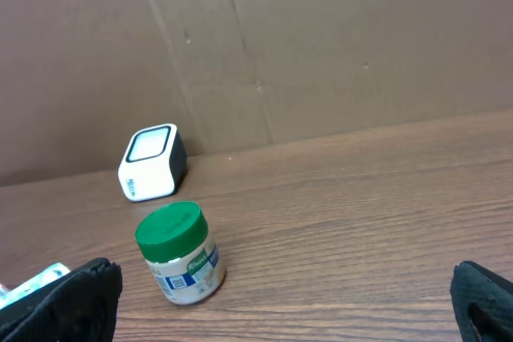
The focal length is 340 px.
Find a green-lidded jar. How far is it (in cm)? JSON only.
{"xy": [172, 234], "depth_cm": 30.6}
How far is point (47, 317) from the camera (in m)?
0.068
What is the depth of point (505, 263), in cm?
29.4
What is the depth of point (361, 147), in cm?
55.4
